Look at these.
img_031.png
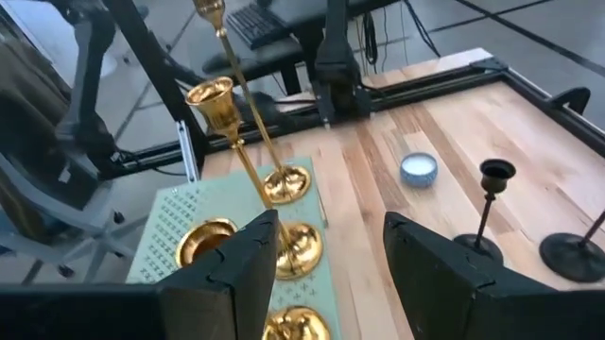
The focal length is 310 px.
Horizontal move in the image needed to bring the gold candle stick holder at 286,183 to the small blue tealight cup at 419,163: right.
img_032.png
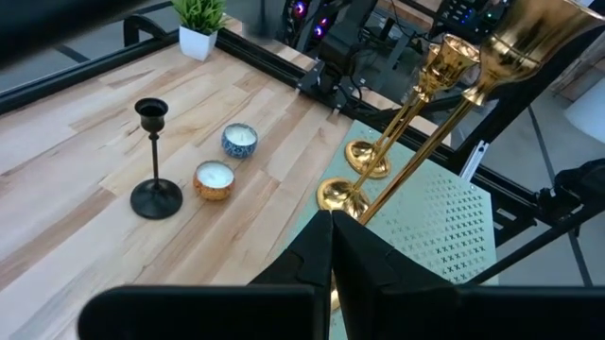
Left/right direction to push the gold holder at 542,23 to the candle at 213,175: left.
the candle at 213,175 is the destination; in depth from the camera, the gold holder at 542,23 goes farther
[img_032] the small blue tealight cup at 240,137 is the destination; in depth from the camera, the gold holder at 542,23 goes farther
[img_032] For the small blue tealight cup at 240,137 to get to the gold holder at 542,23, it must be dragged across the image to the right.
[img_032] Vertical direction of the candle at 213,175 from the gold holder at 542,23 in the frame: down
